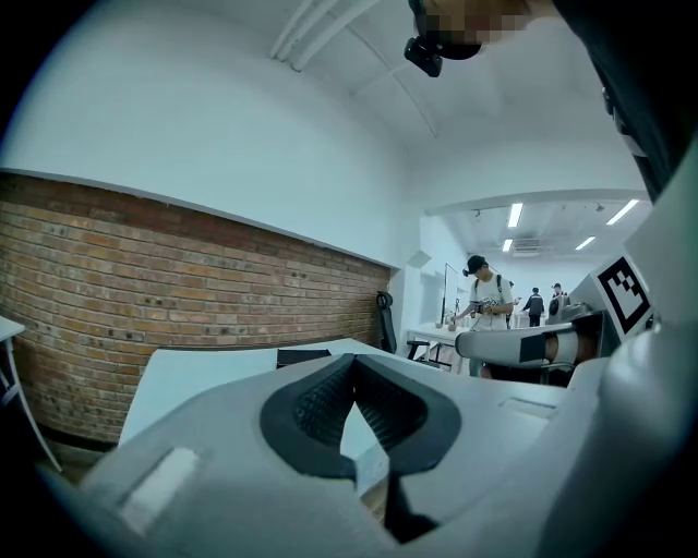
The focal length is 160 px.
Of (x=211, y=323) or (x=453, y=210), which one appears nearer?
(x=211, y=323)

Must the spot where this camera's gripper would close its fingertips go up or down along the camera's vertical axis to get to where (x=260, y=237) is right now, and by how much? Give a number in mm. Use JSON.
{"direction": "up", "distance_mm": 274}

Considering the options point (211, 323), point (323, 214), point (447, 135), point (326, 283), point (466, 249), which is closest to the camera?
point (211, 323)

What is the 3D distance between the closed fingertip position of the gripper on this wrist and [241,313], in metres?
0.908

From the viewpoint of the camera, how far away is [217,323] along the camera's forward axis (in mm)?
693

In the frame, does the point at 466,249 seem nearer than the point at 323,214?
No

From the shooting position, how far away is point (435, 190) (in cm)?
161.0

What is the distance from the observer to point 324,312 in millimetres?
1180

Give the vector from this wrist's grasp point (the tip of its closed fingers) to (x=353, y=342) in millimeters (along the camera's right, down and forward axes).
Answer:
(22, 426, 1018)

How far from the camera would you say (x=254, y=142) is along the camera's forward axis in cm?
66.1

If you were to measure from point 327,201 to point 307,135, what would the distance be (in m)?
0.483

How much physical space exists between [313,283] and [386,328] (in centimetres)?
66.7

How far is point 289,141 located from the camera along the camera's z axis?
2.632 ft

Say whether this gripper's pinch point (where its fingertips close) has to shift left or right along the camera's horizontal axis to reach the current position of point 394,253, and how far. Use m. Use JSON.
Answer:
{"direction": "right", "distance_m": 0.439}

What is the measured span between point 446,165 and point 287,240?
6.364ft

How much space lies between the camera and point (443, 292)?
2.861 meters

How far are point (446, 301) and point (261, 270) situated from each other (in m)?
2.592

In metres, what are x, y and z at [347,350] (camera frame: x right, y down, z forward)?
(-0.014, 0.459, 0.958)

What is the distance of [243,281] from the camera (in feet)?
2.615

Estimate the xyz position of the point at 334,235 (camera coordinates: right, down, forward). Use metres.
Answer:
(-0.102, -0.266, 1.072)

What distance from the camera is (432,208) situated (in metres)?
1.655

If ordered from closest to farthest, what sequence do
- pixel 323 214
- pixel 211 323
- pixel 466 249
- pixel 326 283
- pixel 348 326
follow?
pixel 211 323, pixel 323 214, pixel 326 283, pixel 348 326, pixel 466 249

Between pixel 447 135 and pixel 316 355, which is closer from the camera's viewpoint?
pixel 316 355

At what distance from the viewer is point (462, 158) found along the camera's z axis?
1411 millimetres

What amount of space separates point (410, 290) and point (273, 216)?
4.982 ft

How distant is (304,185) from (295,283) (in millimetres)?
611

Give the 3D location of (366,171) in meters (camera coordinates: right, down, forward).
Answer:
(0.154, -0.928, 1.316)
